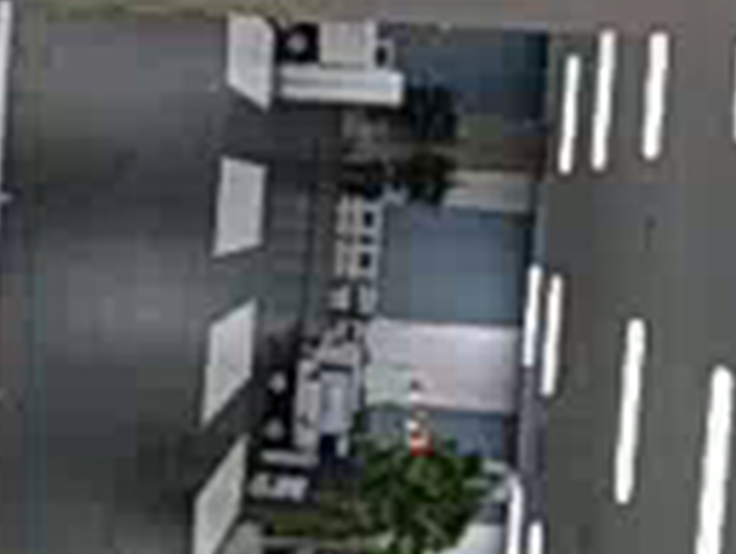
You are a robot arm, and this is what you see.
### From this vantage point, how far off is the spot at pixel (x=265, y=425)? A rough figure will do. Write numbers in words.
nine hundred seventy-four centimetres

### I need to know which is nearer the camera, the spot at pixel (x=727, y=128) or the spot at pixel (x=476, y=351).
the spot at pixel (x=727, y=128)

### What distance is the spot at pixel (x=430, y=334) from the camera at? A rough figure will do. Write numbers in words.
one thousand three hundred forty-six centimetres

